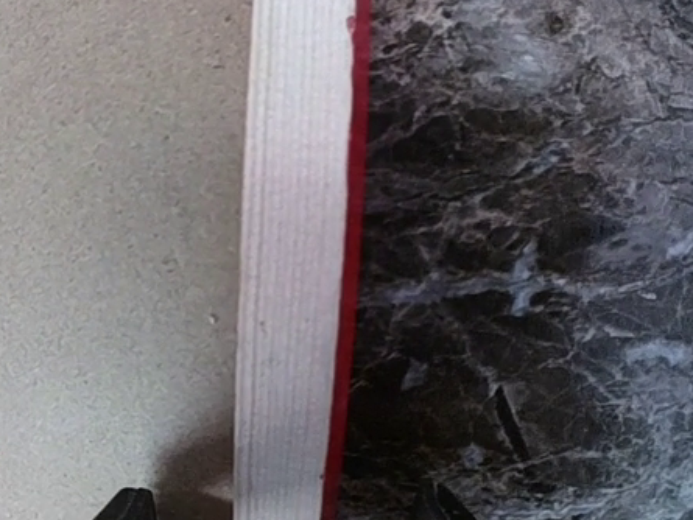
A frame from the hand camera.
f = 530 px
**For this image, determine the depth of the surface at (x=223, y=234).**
I'd say 9.6 centimeters.

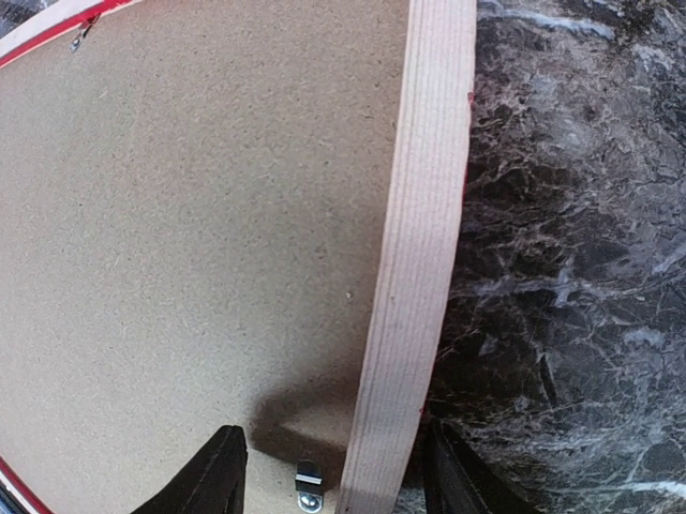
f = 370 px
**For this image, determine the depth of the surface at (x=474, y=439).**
I'd say 9.1 centimeters.

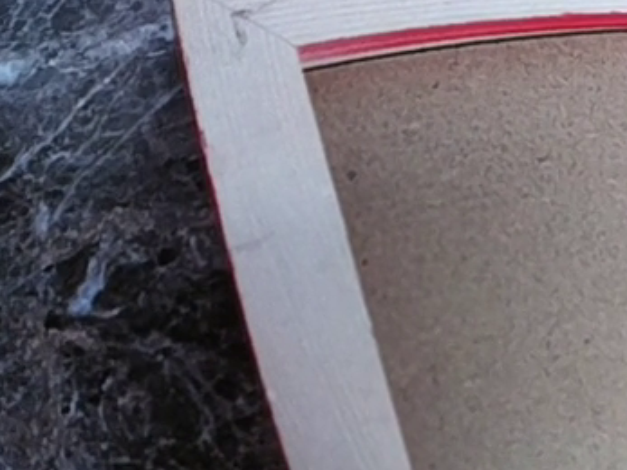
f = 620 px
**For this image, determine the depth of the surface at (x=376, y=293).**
I'd say 8.9 centimeters.

